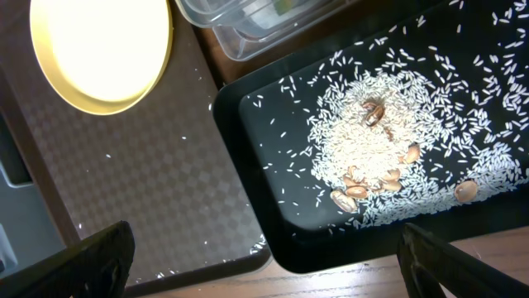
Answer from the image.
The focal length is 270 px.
What distance is the black tray at pixel (493,215) from the robot's fingertips? Use m. Roughly is fine.
Answer: Approx. 0.23 metres.
